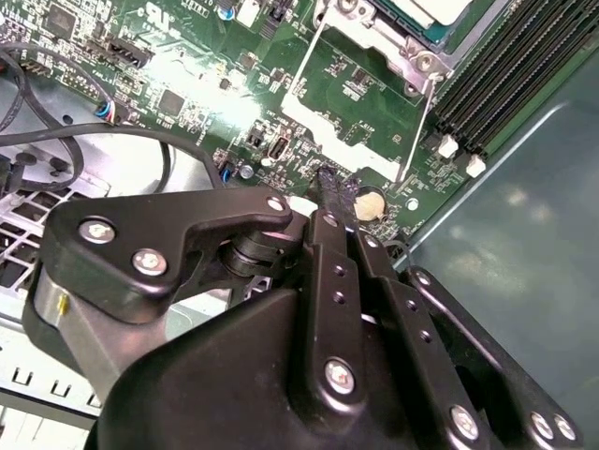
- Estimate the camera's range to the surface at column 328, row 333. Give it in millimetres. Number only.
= 71
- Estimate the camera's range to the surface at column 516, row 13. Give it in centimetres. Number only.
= 16.8
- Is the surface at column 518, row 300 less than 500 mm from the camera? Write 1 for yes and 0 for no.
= 1
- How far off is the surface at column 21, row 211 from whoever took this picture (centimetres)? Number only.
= 19.5
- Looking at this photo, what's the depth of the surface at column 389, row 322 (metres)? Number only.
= 0.090
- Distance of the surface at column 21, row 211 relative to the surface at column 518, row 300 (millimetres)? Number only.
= 304
